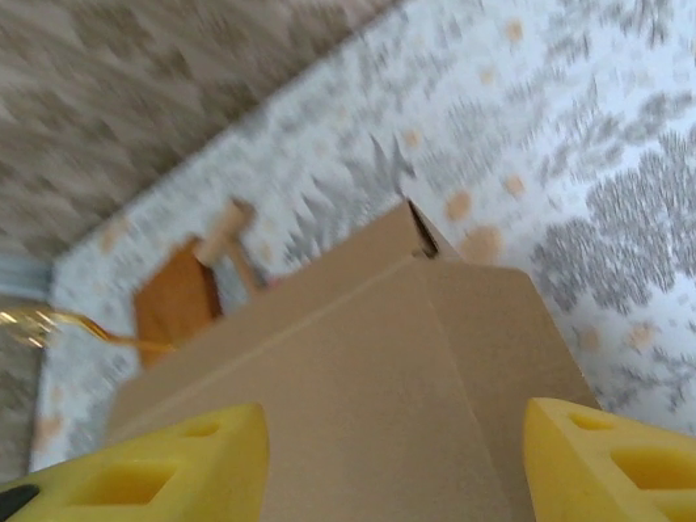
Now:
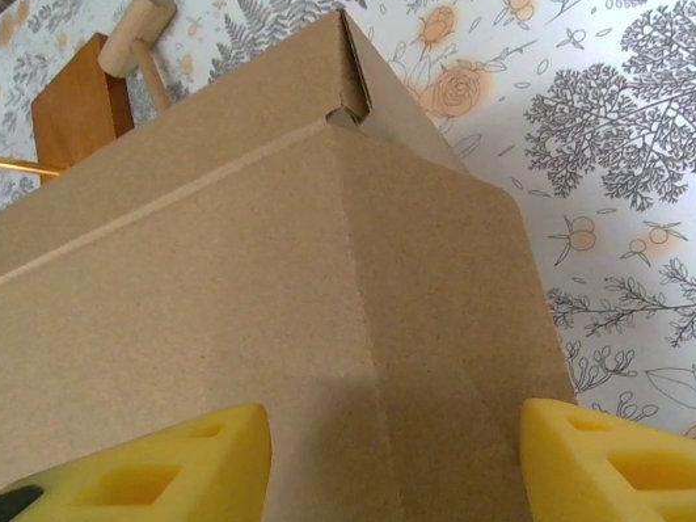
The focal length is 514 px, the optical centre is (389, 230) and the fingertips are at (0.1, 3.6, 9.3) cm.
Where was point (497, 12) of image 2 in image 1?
[499, 193]
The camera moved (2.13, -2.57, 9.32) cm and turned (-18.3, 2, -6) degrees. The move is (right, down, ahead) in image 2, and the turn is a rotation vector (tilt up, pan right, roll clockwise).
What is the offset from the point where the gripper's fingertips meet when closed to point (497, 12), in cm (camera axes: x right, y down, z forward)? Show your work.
Same point in image 1: (499, 193)
Lens distortion: small, but there's too little parallax to triangulate reliably
Estimated depth: about 25.5 cm
Right of the camera = (x - centre x) * depth / focal length = (497 - 389) * 25.5 / 514 = 5.4 cm
Down from the camera = (y - centre y) * depth / focal length = (12 - 230) * 25.5 / 514 = -10.8 cm
From the fingertips = (right, down, depth) - fingertips = (5.4, -10.8, 25.5) - (0.1, 3.6, 9.3) = (5.3, -14.4, 16.2) cm
Between the fingers? no
